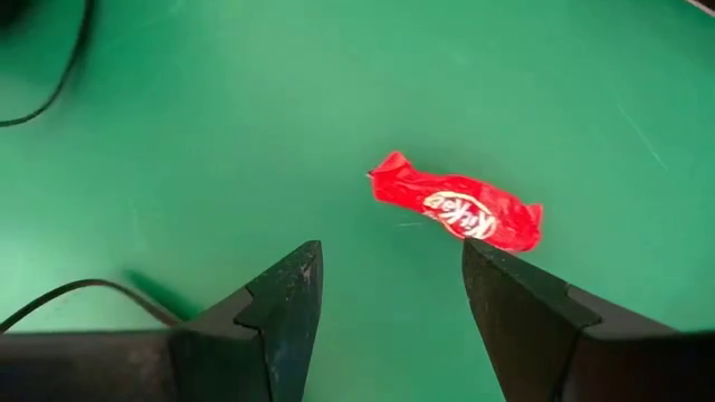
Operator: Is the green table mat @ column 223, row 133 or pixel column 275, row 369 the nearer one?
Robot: pixel column 275, row 369
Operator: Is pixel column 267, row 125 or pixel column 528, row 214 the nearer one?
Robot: pixel column 528, row 214
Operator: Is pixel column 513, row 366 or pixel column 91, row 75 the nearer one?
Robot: pixel column 513, row 366
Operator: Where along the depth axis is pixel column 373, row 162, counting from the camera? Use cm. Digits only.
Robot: 19.8
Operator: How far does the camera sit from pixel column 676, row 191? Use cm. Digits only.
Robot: 17.4
